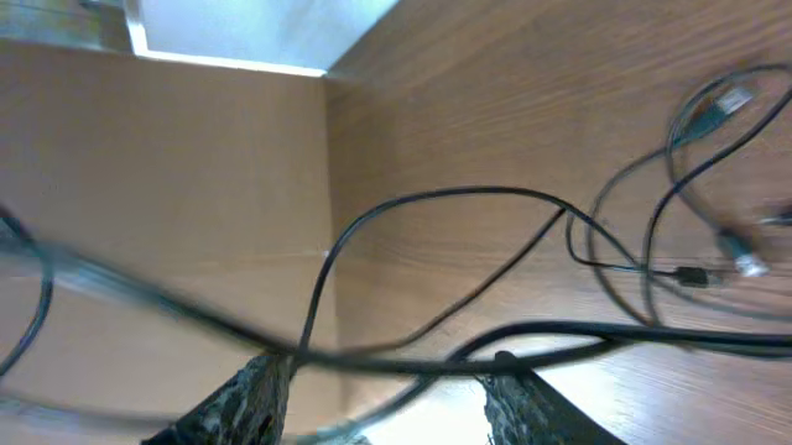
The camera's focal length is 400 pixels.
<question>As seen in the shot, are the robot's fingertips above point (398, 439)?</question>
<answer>yes</answer>
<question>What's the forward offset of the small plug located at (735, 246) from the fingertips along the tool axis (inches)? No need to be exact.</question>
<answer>7</answer>
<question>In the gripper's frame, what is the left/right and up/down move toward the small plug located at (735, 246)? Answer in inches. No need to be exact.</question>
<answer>right 9, then down 2</answer>
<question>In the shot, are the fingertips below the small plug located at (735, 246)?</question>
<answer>yes</answer>
